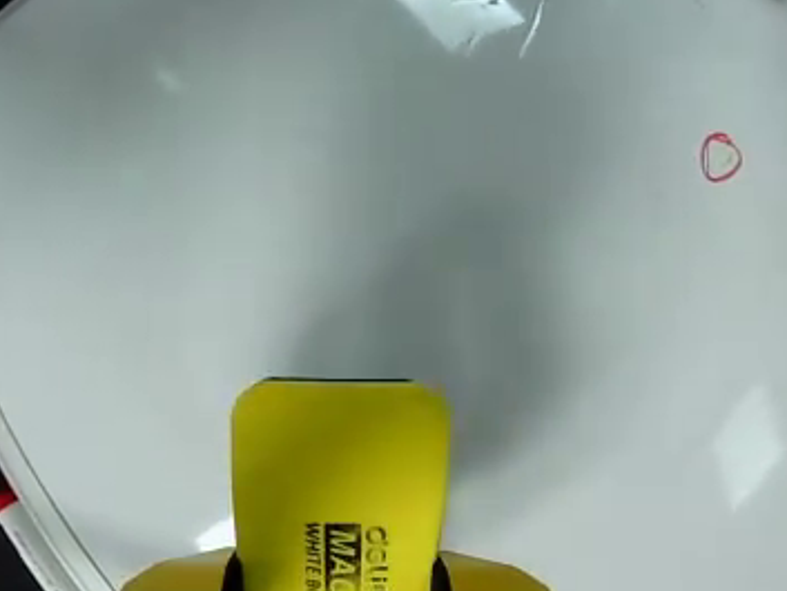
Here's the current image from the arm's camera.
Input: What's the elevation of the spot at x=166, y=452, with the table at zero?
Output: 0.0 centimeters
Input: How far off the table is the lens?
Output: 16.2 centimeters
